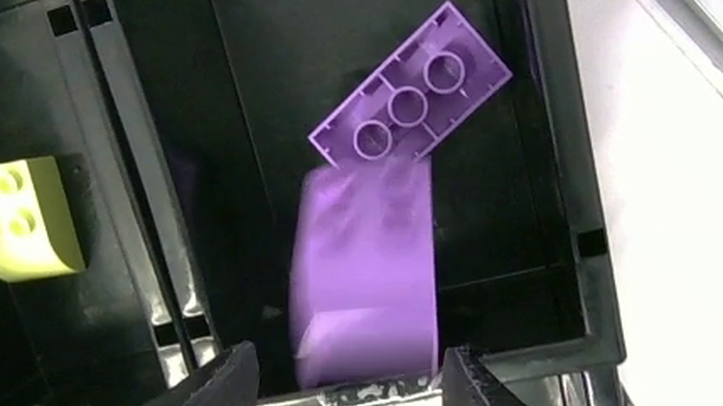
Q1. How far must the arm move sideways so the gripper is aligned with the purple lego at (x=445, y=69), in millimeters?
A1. right by 29 millimeters

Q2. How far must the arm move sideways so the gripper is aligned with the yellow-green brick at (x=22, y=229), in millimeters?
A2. left by 128 millimeters

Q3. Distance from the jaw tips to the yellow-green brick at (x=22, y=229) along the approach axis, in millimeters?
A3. 93 millimeters

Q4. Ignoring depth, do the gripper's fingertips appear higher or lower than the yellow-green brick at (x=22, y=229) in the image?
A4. lower

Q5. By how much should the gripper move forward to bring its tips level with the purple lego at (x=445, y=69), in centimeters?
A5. 10.9 centimeters

